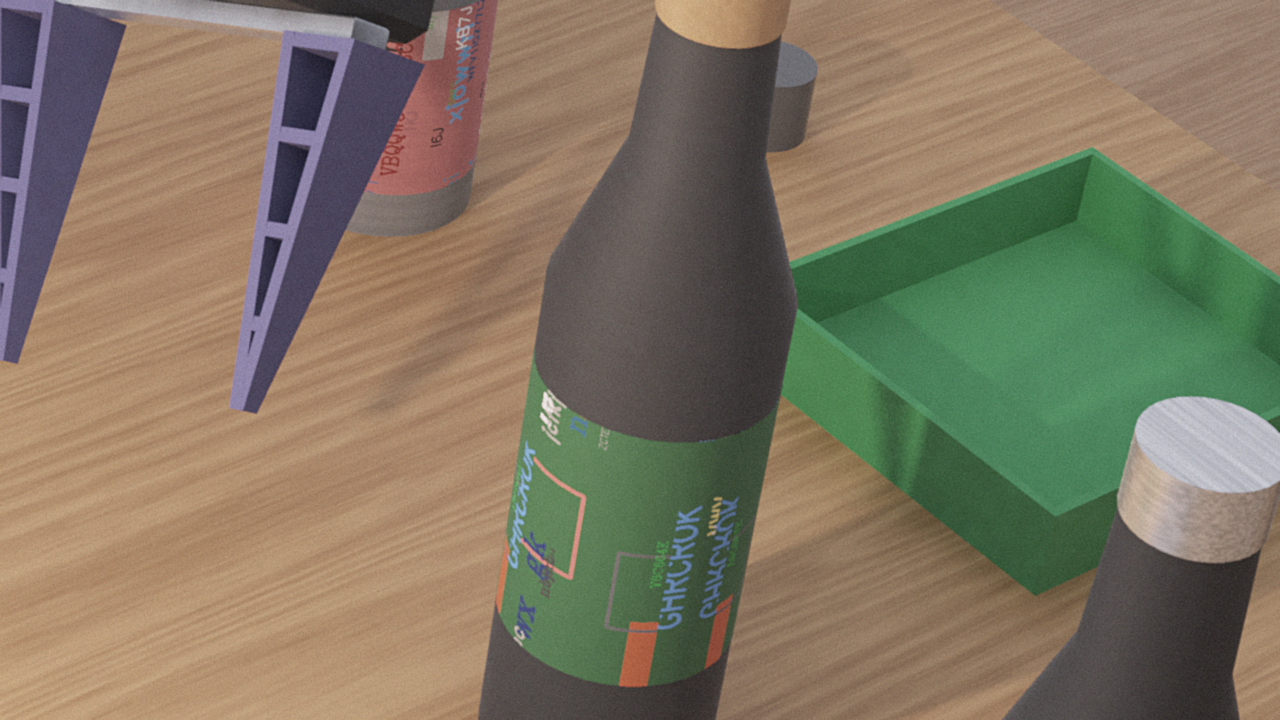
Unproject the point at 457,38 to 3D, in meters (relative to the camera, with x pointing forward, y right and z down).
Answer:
(1.171, -0.053, -0.093)

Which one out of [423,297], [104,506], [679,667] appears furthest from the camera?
[423,297]

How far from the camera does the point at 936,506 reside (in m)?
1.129

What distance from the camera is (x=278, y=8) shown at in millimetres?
939

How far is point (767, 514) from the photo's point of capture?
1.121 meters

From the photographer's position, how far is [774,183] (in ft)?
4.127

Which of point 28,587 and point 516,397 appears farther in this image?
point 516,397

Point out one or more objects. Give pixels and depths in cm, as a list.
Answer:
- tray (1028,351): 119.8 cm

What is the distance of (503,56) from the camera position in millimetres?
1296

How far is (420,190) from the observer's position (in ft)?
3.931

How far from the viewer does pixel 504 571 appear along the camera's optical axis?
3.284 ft

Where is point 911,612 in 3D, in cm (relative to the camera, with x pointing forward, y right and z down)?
(109.5, 7.3, 6.8)

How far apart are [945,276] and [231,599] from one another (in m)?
0.272

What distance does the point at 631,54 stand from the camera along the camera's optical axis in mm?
1308

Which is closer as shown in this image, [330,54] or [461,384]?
[330,54]

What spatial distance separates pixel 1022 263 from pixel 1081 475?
0.344 feet

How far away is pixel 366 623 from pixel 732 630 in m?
0.107

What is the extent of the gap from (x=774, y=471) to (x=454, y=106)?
14.8cm
